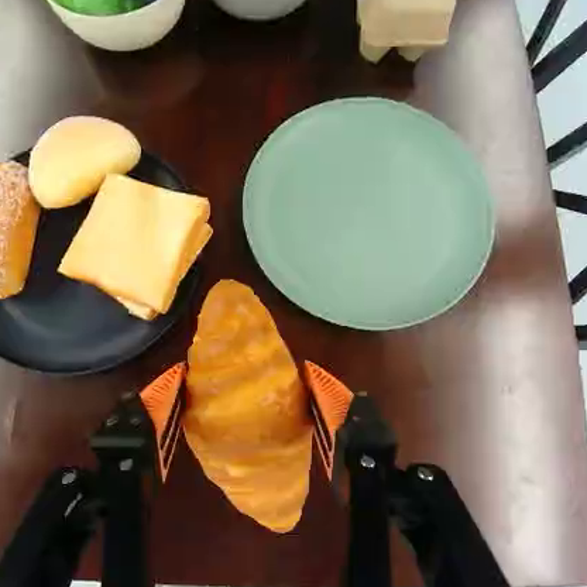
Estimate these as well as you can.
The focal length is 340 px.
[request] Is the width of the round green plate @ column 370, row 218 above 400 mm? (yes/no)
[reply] No.
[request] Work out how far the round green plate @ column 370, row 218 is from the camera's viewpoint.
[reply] It's 0.352 m away.
